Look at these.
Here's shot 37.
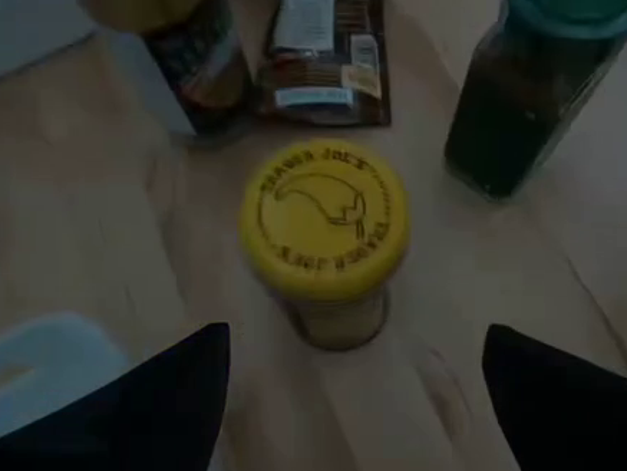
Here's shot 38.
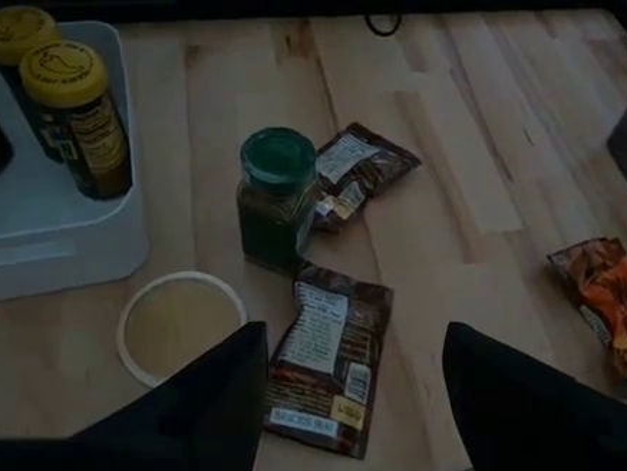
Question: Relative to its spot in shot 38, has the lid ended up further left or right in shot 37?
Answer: Right

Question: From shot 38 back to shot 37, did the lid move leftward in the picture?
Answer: No

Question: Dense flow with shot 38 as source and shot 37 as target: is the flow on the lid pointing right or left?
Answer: Right

